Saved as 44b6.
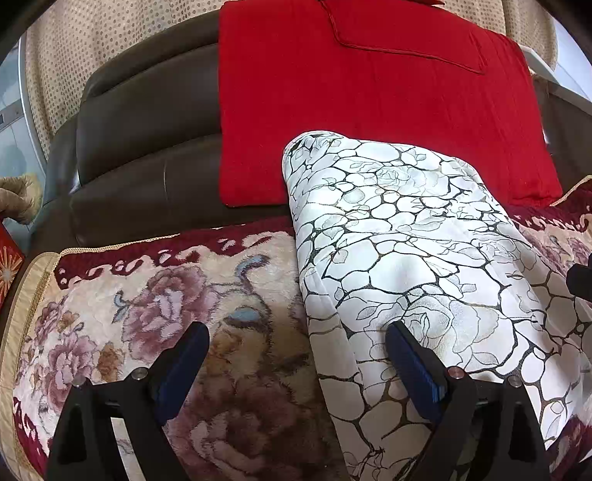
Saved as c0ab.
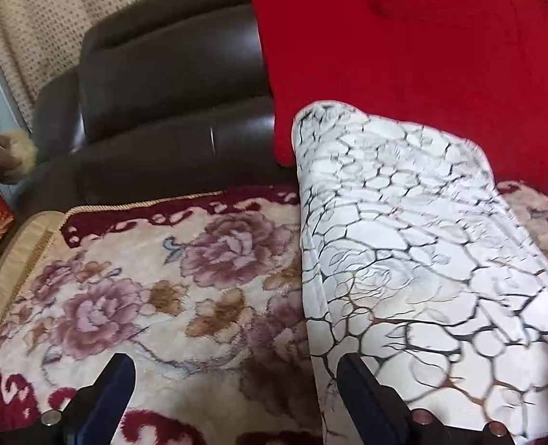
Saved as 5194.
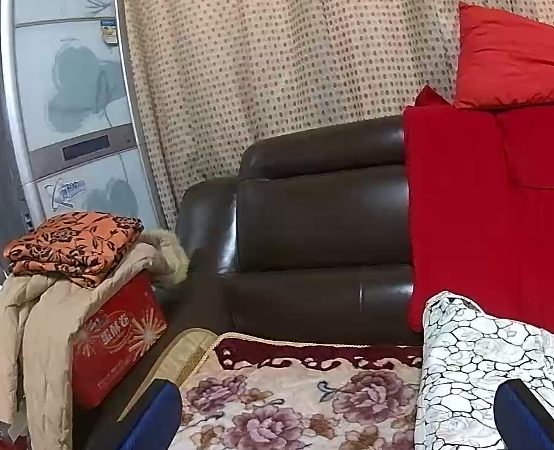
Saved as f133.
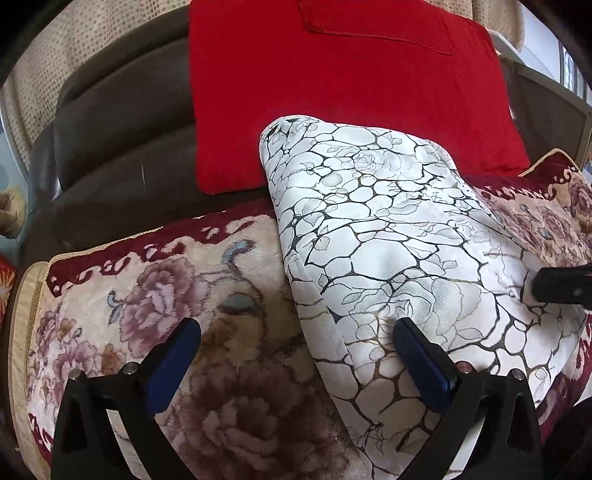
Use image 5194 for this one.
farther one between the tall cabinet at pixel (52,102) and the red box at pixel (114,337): the tall cabinet
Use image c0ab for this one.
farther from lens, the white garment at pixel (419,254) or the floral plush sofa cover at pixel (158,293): the floral plush sofa cover
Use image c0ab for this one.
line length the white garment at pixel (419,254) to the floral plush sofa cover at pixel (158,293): 0.28 m
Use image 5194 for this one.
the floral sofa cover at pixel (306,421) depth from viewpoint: 0.55 m
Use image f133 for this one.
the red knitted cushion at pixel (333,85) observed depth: 0.29 m
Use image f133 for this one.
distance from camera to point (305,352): 0.17 m
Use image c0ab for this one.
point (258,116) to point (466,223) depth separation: 0.30 m
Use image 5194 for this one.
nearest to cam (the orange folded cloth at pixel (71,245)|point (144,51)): the orange folded cloth at pixel (71,245)
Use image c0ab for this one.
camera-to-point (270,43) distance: 0.49 m
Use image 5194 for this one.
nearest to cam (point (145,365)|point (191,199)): point (145,365)
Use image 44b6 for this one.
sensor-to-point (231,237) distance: 0.33 m
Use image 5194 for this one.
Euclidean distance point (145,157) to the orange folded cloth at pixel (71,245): 0.71 m
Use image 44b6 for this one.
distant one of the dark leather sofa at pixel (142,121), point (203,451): the dark leather sofa at pixel (142,121)
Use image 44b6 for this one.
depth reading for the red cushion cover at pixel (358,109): 0.37 m
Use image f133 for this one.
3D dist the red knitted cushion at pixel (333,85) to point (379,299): 0.35 m
